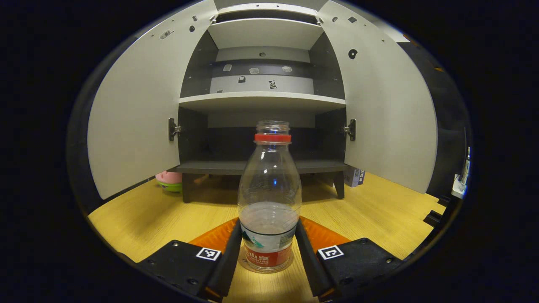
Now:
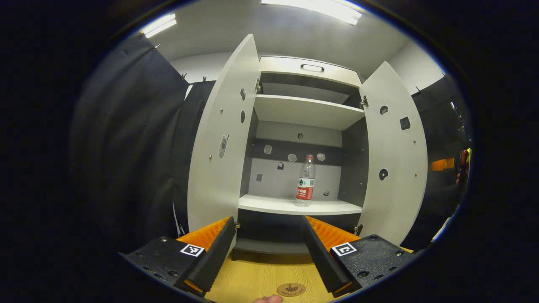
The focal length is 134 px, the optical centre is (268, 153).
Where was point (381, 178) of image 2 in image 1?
[352, 57]
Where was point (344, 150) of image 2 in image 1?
[312, 64]
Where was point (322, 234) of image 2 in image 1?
on the gripper
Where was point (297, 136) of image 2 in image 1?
[258, 55]
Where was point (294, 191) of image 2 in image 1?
hidden
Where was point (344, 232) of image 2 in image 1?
on the gripper
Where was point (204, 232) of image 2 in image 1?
on the gripper
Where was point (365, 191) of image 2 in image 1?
[342, 82]
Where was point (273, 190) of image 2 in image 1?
hidden
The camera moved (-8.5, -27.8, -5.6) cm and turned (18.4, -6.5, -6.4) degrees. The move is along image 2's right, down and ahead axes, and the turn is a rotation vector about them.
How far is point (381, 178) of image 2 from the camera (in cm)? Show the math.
Same point in image 1: (352, 57)
Lens distortion: too large to triangulate
Depth ≈ 31.6 cm
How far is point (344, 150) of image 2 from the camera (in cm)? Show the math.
Same point in image 1: (312, 64)
Lens distortion: too large to triangulate
Depth ≈ 65.5 cm
